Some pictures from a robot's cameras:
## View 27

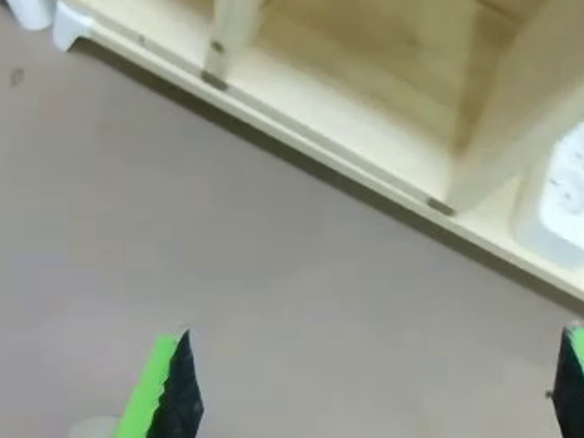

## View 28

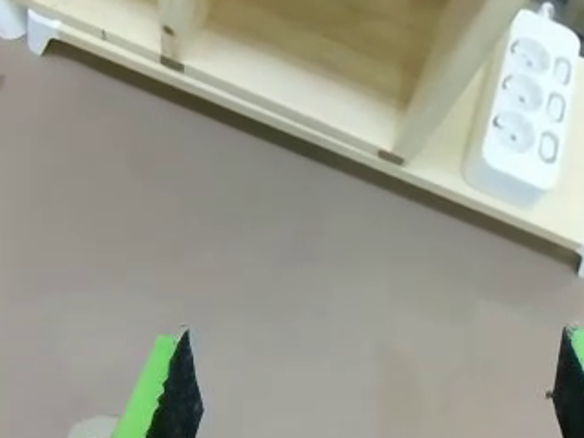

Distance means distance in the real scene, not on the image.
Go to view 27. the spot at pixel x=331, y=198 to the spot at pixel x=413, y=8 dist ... 16.9 cm
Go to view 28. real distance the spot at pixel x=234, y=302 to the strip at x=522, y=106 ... 28.3 cm
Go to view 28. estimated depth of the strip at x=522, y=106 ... 51.5 cm
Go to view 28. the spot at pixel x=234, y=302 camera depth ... 51.7 cm
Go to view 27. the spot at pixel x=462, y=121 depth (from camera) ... 49.2 cm
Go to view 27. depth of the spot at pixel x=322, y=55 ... 48.4 cm
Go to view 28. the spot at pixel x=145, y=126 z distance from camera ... 55.7 cm
